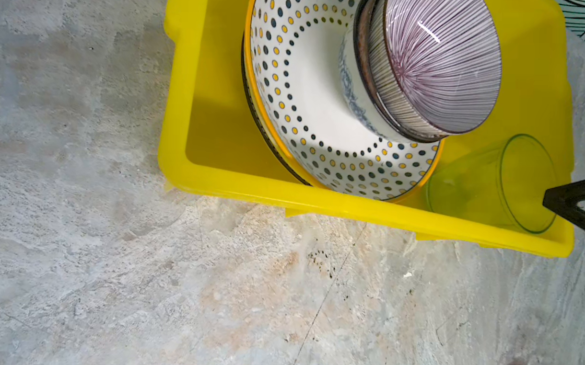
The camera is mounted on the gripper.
which is nearer, the lilac striped bowl at pixel (x=436, y=49) or the surface at (x=550, y=296)
the lilac striped bowl at pixel (x=436, y=49)
By what amount is the surface at (x=460, y=235) deeper than the surface at (x=3, y=277)? Roughly is fine.
2 inches
depth of the dotted plate at pixel (x=302, y=54)
Roughly is fine.
11 inches
Taking 26 inches as the threshold, is the surface at (x=423, y=56) beyond it from the camera? Yes or no?
no
For this image, determine the depth of the surface at (x=87, y=282). Roughly is fine.
8 inches
Let me know the depth of the surface at (x=355, y=149). Roughly is fine.
11 inches
i need the depth for the surface at (x=111, y=261)
Roughly is fine.
9 inches
